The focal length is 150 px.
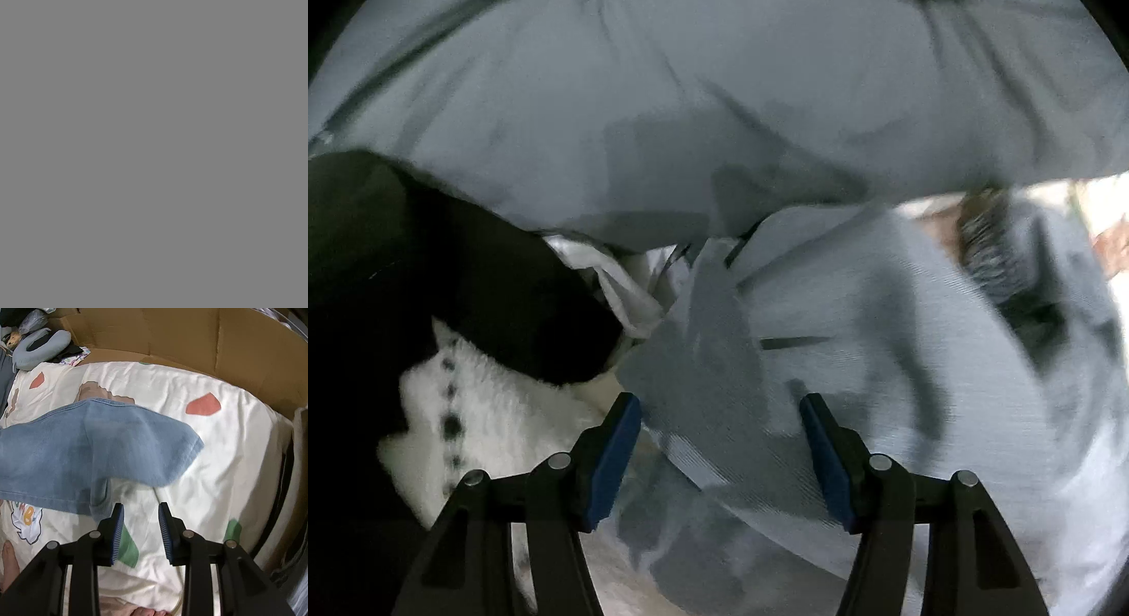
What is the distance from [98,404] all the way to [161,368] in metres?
0.18

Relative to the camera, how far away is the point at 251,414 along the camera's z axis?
0.23 metres

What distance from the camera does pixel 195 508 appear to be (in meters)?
0.19

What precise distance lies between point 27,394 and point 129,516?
1.830 ft

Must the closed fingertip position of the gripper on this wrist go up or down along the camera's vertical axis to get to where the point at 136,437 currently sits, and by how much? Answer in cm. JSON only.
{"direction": "up", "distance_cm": 7.4}

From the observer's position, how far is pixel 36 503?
8.61 inches

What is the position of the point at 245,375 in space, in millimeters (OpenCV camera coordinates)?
(212, -196, 239)

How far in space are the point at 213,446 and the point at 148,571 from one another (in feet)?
0.71

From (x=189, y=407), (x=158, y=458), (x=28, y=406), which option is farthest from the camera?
(x=28, y=406)

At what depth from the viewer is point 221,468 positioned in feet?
0.68

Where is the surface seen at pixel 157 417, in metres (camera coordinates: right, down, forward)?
(0.007, -0.071, 0.226)

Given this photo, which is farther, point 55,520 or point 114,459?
point 55,520

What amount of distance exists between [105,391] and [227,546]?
34.8 cm

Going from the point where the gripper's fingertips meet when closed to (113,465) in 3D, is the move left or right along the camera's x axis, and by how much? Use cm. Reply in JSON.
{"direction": "left", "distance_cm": 3.3}

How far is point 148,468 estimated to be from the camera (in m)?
0.16

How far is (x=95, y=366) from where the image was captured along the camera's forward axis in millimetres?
349

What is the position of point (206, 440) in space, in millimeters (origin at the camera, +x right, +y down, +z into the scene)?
(87, -35, 228)

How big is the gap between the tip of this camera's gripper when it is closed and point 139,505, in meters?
0.08

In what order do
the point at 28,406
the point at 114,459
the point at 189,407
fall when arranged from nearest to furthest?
the point at 114,459
the point at 189,407
the point at 28,406

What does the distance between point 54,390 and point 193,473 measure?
45.7cm

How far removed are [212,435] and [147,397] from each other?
148 mm

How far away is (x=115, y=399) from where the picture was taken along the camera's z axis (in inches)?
11.10

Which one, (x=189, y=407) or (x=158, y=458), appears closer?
(x=158, y=458)

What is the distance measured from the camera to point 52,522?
0.669ft

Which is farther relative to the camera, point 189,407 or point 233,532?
point 189,407

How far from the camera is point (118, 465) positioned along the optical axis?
150mm

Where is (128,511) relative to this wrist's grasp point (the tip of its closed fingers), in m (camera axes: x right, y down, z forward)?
(-0.026, 0.031, 0.075)
